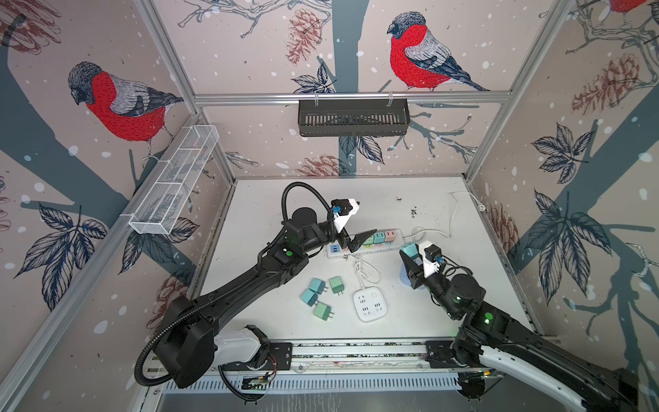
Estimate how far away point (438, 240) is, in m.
1.00
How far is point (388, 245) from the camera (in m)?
0.96
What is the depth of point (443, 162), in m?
1.22
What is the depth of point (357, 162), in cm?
122.9
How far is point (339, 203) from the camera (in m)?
0.68
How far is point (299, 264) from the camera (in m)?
0.58
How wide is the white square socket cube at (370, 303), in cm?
10.7
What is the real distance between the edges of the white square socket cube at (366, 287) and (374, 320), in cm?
10.3
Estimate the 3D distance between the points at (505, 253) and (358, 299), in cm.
64.9
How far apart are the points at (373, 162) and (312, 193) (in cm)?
71.3
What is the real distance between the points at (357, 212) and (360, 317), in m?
0.40
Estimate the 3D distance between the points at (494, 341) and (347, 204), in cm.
43.2
